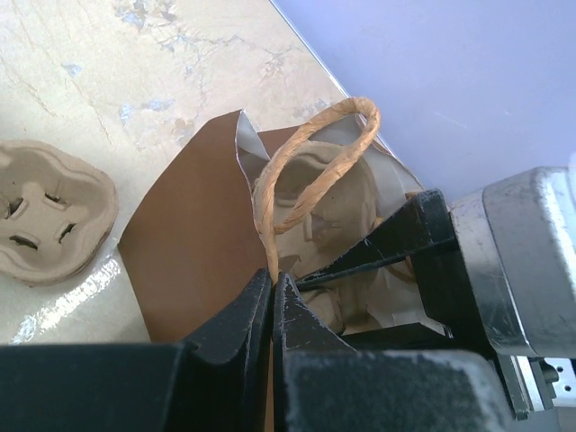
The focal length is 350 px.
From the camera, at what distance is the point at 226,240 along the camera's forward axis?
205 mm

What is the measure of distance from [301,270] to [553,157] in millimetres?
507

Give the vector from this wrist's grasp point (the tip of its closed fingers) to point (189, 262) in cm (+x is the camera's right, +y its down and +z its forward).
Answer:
(-6.5, 0.6, 9.7)

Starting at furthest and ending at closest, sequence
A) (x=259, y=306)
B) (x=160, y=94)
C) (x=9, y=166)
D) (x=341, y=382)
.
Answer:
1. (x=160, y=94)
2. (x=9, y=166)
3. (x=259, y=306)
4. (x=341, y=382)

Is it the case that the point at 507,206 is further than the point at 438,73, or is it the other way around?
the point at 438,73

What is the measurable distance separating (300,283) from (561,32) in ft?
1.59

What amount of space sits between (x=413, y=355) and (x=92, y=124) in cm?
43.6

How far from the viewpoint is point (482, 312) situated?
0.13m

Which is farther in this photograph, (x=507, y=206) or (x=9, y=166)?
(x=9, y=166)

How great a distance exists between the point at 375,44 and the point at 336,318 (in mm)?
510

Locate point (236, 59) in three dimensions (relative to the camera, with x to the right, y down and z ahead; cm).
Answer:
(-8.3, -23.0, 50.6)

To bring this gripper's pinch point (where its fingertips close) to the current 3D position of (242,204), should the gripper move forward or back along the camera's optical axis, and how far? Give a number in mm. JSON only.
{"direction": "forward", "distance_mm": 43}

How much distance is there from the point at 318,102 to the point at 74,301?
43.4 centimetres

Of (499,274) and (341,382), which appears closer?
(341,382)

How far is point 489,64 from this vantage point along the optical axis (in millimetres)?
499

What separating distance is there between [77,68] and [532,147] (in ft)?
2.06

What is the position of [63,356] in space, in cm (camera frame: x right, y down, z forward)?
(-2.2, 1.3, 3.2)

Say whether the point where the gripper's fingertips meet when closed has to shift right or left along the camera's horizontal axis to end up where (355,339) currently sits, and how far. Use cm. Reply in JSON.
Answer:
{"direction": "right", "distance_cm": 4.1}

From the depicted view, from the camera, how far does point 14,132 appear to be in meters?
0.34

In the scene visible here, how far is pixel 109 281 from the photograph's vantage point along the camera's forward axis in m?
0.35

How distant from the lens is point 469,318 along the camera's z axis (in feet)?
0.48

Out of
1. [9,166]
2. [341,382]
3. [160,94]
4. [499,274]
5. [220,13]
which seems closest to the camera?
[341,382]

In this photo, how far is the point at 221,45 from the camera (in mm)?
499

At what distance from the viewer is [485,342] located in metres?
0.14

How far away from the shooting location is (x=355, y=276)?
223mm

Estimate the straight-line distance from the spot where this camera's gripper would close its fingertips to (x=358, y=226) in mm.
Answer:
95

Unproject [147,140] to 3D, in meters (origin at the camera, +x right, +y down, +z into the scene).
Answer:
(-0.171, -0.091, 0.408)
